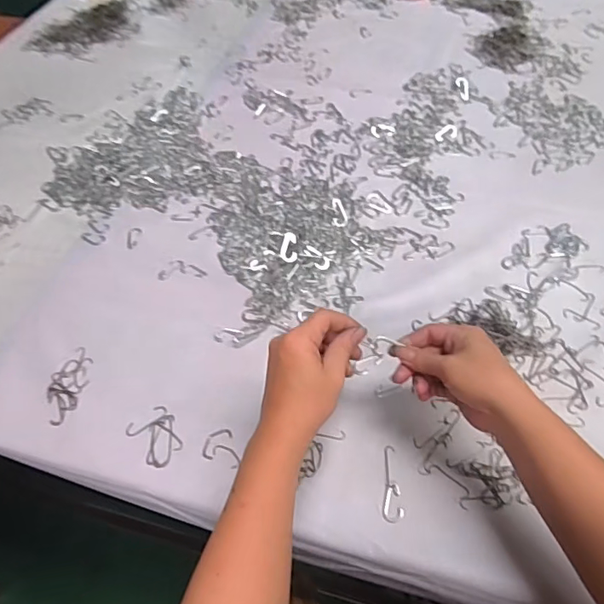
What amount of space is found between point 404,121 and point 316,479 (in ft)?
1.840

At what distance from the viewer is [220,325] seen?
0.587m

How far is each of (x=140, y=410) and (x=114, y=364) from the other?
74 millimetres

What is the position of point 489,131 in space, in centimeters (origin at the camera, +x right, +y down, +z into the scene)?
(29.4, -26.3, 75.7)

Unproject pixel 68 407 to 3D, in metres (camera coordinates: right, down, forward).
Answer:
(-0.245, 0.115, 0.545)

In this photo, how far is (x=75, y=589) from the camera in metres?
1.153

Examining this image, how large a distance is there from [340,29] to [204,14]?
0.937 feet

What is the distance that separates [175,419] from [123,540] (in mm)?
878

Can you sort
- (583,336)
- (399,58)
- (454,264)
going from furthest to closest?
1. (399,58)
2. (454,264)
3. (583,336)

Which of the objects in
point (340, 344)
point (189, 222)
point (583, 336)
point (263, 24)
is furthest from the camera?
point (263, 24)

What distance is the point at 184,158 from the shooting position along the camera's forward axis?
0.776 meters

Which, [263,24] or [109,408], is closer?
[109,408]

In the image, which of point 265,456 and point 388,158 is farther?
point 388,158

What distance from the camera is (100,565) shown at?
118.2 centimetres

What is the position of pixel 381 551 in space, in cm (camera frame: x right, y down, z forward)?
(7.2, 22.4, 42.3)

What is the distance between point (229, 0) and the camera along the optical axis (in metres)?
1.077

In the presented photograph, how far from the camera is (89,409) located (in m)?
0.543

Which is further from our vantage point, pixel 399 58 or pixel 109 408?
pixel 399 58

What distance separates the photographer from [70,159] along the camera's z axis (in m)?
0.799

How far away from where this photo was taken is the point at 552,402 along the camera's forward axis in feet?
1.596

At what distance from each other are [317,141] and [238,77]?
232 millimetres

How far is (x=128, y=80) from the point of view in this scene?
92.5 centimetres

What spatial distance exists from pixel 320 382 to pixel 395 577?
0.198 meters
